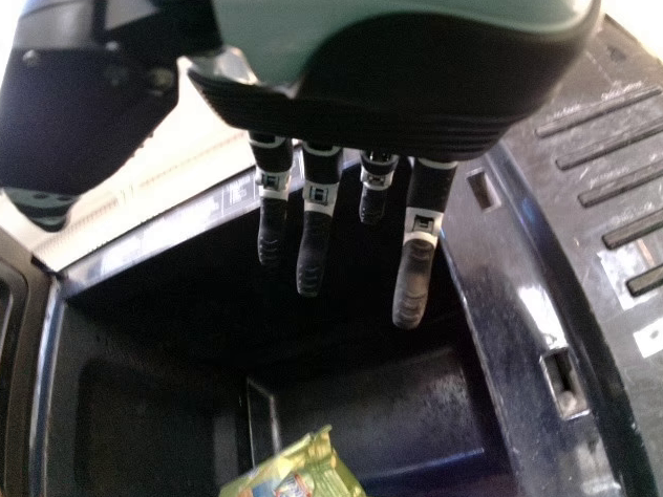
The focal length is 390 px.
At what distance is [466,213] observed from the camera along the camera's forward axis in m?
0.167

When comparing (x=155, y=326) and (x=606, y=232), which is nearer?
(x=606, y=232)

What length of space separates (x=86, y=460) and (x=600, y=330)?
32.7cm

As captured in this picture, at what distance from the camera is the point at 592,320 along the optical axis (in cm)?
10.1

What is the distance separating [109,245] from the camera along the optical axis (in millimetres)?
263

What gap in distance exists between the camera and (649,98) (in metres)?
0.117

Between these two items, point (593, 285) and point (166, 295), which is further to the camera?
point (166, 295)

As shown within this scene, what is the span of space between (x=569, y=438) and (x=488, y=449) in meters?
0.257

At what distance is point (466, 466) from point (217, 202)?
1.036 feet

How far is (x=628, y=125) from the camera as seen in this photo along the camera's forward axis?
4.58 inches

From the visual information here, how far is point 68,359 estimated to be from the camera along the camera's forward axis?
0.823 ft

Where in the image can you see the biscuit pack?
(298, 475)

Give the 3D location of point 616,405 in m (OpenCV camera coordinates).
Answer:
(0.083, 0.047, 0.091)

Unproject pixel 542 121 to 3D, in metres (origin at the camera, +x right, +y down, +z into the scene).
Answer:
(0.081, -0.050, 0.133)

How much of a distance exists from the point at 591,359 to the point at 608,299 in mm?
23

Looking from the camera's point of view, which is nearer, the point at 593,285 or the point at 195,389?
the point at 593,285

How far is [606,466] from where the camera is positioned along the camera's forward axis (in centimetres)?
9.7

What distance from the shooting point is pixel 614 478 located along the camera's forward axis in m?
0.093
